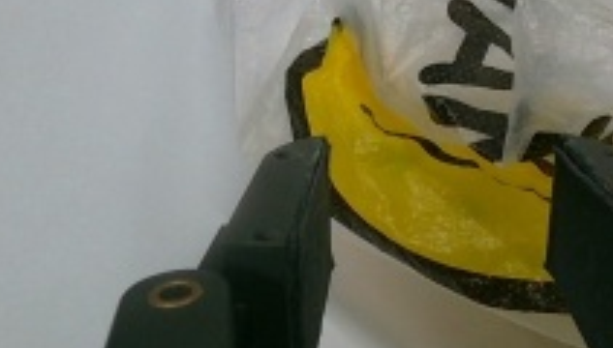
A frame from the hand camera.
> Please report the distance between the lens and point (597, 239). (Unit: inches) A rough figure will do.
3 in
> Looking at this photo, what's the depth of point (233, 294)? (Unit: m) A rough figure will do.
0.08 m
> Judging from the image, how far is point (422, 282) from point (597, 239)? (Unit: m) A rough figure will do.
0.09 m
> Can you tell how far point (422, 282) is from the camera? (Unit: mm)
163 mm
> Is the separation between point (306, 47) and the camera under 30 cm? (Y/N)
Y
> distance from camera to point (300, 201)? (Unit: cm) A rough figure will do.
9 cm
